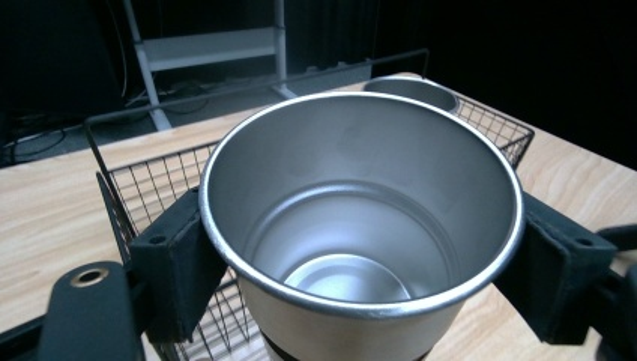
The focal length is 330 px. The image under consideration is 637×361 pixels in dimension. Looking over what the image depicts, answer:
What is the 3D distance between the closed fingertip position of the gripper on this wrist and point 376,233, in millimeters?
26

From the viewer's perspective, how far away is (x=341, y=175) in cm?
11.9

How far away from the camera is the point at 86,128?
0.742 feet

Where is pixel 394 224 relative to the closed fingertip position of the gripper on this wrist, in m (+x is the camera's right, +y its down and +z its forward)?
(0.019, 0.009, 0.011)

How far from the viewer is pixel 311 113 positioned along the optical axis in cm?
9.9

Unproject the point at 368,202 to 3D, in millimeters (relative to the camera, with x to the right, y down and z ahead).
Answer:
(19, 8, 124)

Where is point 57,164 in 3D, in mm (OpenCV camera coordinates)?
(-300, -19, 372)

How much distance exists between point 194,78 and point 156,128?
0.58m

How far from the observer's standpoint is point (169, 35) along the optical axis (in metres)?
1.77

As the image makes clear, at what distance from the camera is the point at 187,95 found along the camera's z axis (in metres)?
1.93

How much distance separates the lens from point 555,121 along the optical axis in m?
0.85

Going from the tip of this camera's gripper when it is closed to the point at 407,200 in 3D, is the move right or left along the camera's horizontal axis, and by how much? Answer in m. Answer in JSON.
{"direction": "right", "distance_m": 0.022}

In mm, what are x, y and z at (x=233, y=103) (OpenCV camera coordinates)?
(-492, -450, 1886)

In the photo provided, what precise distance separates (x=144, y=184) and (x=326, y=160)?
308mm

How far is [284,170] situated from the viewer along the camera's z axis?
0.346 ft

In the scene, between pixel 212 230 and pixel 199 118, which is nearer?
pixel 212 230

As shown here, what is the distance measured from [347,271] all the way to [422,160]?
0.06 meters

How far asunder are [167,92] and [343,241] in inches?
83.10

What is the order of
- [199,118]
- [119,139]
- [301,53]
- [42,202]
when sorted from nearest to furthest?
[42,202], [119,139], [199,118], [301,53]

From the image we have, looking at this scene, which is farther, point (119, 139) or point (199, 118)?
point (199, 118)

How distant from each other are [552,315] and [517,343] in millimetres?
218

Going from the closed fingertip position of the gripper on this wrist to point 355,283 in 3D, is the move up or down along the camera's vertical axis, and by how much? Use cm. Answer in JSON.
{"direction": "down", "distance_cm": 3.2}

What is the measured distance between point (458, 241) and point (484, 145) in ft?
0.10

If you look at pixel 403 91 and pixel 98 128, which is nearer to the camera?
pixel 403 91

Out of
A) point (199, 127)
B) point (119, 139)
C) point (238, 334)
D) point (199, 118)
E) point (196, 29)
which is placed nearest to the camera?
point (238, 334)

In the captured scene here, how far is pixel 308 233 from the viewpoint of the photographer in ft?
0.42

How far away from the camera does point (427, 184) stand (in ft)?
0.34
